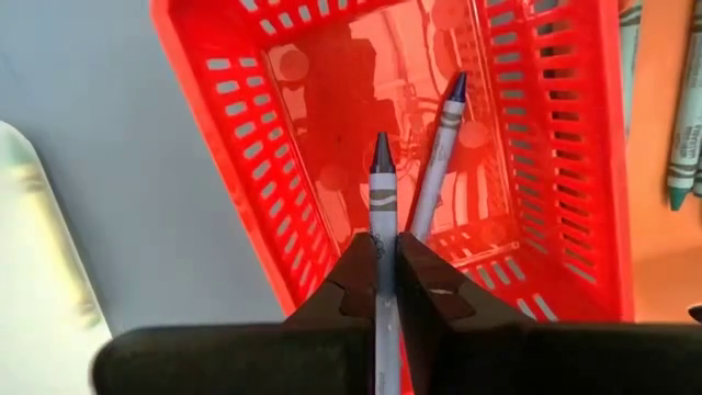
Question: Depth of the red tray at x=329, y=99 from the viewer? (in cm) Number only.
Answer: 14.7

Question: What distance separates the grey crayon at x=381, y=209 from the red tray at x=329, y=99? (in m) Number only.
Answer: 0.063

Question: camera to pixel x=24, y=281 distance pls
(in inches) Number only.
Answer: 6.6

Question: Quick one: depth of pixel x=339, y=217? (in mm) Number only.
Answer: 164

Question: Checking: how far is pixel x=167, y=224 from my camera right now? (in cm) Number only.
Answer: 16.4

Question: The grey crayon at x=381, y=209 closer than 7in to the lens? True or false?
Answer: True

